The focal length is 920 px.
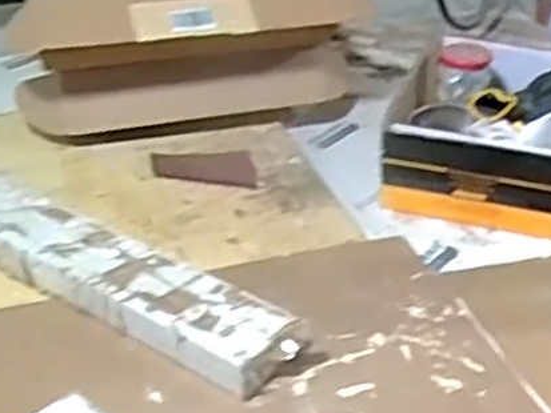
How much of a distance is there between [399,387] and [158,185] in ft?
1.345

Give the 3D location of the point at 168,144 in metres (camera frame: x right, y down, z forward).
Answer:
(-0.128, -0.074, 1.104)

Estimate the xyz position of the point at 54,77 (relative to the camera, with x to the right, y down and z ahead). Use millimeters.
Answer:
(-263, -153, 1104)

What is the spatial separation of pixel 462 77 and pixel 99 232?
0.525 meters

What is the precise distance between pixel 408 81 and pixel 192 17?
276 mm

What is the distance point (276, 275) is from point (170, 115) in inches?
14.66

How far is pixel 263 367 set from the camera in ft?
2.441

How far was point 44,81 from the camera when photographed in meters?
1.109

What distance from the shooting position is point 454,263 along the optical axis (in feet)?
3.123

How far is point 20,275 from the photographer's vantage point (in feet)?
2.893

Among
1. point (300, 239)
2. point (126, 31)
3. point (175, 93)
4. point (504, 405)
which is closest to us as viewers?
point (504, 405)

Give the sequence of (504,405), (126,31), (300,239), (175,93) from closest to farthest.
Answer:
1. (504,405)
2. (300,239)
3. (126,31)
4. (175,93)

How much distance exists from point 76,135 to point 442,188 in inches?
17.79

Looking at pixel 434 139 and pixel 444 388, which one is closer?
pixel 444 388

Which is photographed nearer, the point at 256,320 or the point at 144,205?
the point at 256,320

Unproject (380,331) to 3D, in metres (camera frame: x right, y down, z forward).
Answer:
(0.095, 0.112, 0.817)

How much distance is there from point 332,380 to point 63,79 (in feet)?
1.779

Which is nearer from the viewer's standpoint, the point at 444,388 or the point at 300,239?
the point at 444,388

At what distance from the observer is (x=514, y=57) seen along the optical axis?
119.9cm

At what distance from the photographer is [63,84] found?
110.6 centimetres

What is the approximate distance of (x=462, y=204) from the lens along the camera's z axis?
995 millimetres

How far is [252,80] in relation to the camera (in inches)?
46.40

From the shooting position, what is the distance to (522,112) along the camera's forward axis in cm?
108.3
